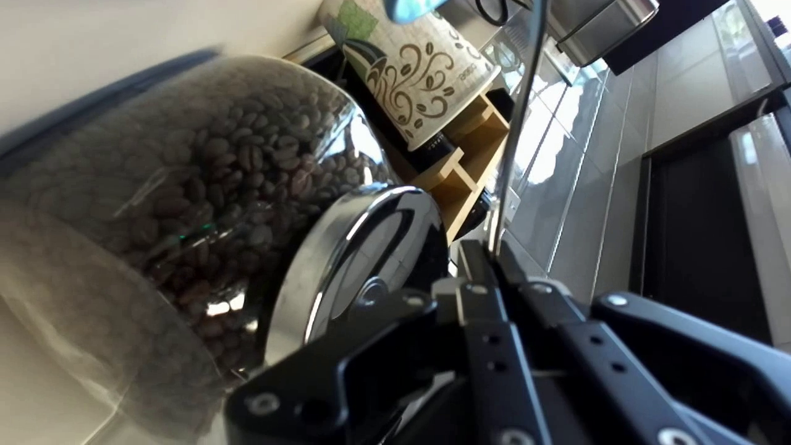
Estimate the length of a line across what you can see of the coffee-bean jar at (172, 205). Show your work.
Real size ≈ 16.1 cm
Opposite edges: (59, 361), (279, 60)
Size in the image = sqrt((279 - 59)^2 + (361 - 60)^2) = 373 px
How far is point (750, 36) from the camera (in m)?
1.249
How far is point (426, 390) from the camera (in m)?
0.123
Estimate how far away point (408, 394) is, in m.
0.120
